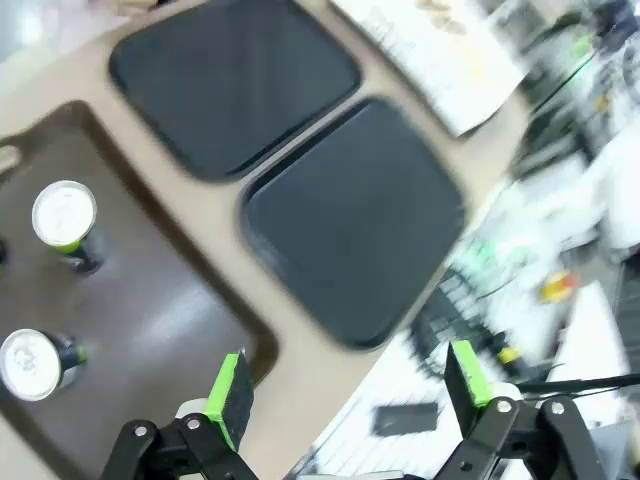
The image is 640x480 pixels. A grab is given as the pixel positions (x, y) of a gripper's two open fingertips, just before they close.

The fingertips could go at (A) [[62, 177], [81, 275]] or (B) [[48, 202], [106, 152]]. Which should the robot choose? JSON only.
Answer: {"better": "A", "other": "finger_hits_object"}

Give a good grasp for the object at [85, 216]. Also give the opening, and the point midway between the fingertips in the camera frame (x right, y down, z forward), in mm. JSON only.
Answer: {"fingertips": [[37, 252], [103, 197]], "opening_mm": 75, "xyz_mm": [-207, -17, 251]}

